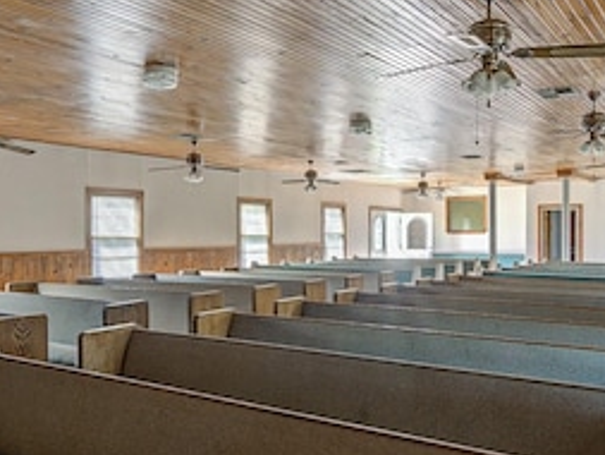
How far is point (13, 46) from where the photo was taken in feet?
14.2

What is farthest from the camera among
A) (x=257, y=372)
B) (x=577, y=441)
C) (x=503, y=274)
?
(x=503, y=274)

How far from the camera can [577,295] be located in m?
5.12

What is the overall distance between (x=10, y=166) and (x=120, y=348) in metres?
5.70

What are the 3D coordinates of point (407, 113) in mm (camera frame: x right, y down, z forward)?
(993, -1058, 6430)

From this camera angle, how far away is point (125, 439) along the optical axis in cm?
223

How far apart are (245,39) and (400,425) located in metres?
2.60

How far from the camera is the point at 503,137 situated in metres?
8.00

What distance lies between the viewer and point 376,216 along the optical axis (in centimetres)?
1570

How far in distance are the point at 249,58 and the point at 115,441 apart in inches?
117

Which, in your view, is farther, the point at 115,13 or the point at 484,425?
the point at 115,13

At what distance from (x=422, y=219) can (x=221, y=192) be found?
24.7 feet

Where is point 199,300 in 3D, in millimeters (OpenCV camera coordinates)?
(-745, 537, 5013)

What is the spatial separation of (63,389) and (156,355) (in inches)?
30.7

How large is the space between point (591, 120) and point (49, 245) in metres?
6.42

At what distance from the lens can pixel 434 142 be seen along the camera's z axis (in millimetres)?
8258

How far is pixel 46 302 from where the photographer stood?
5.44 metres

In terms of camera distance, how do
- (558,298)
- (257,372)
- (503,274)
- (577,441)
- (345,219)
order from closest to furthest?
(577,441), (257,372), (558,298), (503,274), (345,219)

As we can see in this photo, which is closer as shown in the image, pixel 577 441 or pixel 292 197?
pixel 577 441

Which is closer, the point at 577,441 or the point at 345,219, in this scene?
the point at 577,441

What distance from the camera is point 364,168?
11266 mm

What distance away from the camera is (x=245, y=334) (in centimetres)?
401

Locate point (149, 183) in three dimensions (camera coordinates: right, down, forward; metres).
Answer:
(-2.19, -0.63, 9.95)
